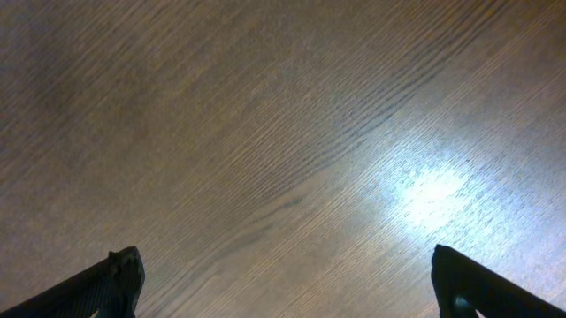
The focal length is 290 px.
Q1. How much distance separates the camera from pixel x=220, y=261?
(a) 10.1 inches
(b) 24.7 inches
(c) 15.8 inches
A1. a

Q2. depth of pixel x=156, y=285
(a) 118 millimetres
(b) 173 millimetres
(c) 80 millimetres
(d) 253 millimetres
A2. d

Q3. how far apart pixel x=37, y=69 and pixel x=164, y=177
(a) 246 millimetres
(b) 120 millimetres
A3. b

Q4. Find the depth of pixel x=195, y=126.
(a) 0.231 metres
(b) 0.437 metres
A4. a

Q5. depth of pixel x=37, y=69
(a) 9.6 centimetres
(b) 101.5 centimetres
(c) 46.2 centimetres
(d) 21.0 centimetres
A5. d

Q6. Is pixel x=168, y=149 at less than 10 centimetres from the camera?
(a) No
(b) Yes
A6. a

